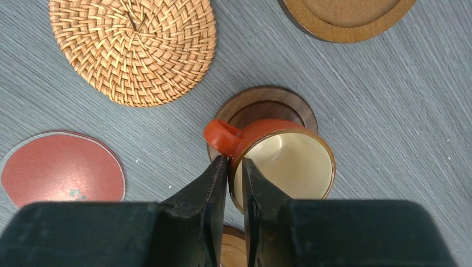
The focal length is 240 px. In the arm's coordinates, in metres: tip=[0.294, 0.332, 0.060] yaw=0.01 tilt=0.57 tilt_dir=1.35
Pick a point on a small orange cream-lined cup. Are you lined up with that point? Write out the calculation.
Small orange cream-lined cup: at (278, 162)
Going straight down, the gripper lands at: (232, 161)
Gap right in the image: about 0.035 m
Gap up in the image: about -0.009 m
Image right, in the arm's axes = (cos(yaw), sin(yaw)) = (cos(0.01), sin(0.01)) = (1.000, 0.010)
Image up, in the arm's axes = (-sin(yaw), cos(yaw)) = (-0.010, 1.000)
Move = gap right * image right + gap up * image up = 0.035 * (1.000, 0.010) + (-0.009) * (-0.010, 1.000) = (0.035, -0.009) m
New position = tip + move = (0.294, 0.332) + (0.035, -0.009) = (0.329, 0.323) m
Distance to move = sqrt(0.035^2 + (-0.009)^2) = 0.036 m
Lined up (within 0.02 m)? 0.036 >= 0.02, so no
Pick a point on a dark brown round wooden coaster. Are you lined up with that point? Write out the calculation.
Dark brown round wooden coaster: at (267, 103)
Going straight down, the gripper lands at: (232, 161)
Gap right in the image: about 0.031 m
Gap up in the image: about 0.029 m
Image right, in the arm's axes = (cos(yaw), sin(yaw)) = (cos(0.01), sin(0.01)) = (1.000, 0.010)
Image up, in the arm's axes = (-sin(yaw), cos(yaw)) = (-0.010, 1.000)
Move = gap right * image right + gap up * image up = 0.031 * (1.000, 0.010) + 0.029 * (-0.010, 1.000) = (0.031, 0.029) m
New position = tip + move = (0.294, 0.332) + (0.031, 0.029) = (0.325, 0.361) m
Distance to move = sqrt(0.031^2 + 0.029^2) = 0.042 m
Lined up (within 0.02 m)? 0.042 >= 0.02, so no
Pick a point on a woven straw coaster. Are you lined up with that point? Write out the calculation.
Woven straw coaster: at (133, 47)
Going straight down, the gripper lands at: (232, 161)
Gap right in the image: about -0.059 m
Gap up in the image: about 0.067 m
Image right, in the arm's axes = (cos(yaw), sin(yaw)) = (cos(0.01), sin(0.01)) = (1.000, 0.010)
Image up, in the arm's axes = (-sin(yaw), cos(yaw)) = (-0.010, 1.000)
Move = gap right * image right + gap up * image up = -0.059 * (1.000, 0.010) + 0.067 * (-0.010, 1.000) = (-0.060, 0.066) m
New position = tip + move = (0.294, 0.332) + (-0.060, 0.066) = (0.234, 0.398) m
Distance to move = sqrt((-0.060)^2 + 0.066^2) = 0.089 m
Lined up (within 0.02 m)? 0.089 >= 0.02, so no
